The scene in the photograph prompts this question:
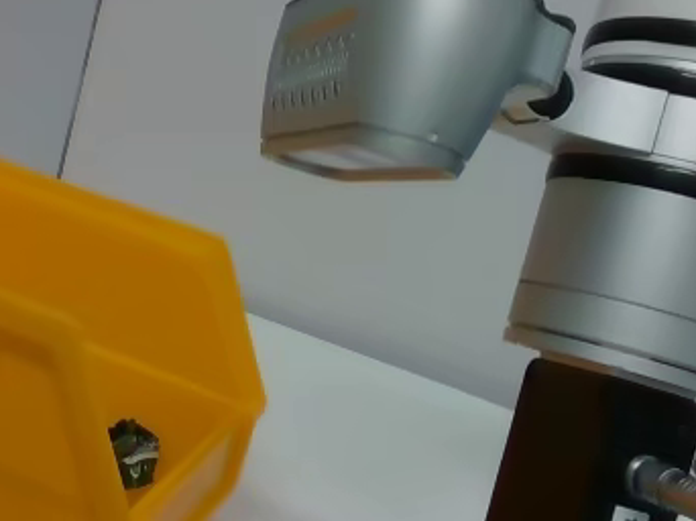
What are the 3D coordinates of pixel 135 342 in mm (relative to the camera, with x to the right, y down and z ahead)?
(-88, 34, 508)

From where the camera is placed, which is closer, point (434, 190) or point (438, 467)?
point (438, 467)

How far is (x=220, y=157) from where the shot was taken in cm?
81.8

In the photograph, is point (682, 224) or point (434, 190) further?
point (434, 190)

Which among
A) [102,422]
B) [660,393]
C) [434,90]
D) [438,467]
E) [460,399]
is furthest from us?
[460,399]

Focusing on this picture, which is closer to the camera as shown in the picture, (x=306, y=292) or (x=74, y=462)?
(x=74, y=462)

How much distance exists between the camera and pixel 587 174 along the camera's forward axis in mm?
334

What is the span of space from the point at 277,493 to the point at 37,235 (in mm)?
170

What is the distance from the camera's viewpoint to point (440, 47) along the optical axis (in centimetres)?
29.3

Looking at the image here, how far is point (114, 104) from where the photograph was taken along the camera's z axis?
822mm

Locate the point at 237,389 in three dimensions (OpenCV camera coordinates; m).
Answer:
(-0.045, 0.053, 0.503)

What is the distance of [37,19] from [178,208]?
0.166 m

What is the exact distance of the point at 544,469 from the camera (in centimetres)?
34.5

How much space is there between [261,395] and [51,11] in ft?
1.140

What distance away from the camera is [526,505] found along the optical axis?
0.348 m

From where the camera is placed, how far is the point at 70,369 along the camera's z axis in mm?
367

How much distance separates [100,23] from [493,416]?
0.359 meters

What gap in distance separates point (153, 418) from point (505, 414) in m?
0.320

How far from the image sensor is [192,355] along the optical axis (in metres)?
0.504

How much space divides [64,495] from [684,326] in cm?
19.0

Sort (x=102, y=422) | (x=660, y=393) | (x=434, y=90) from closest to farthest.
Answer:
(x=434, y=90), (x=660, y=393), (x=102, y=422)

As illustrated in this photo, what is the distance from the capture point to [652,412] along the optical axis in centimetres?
33.3

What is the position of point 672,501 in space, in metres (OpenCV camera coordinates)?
(0.081, 0.061, 0.325)
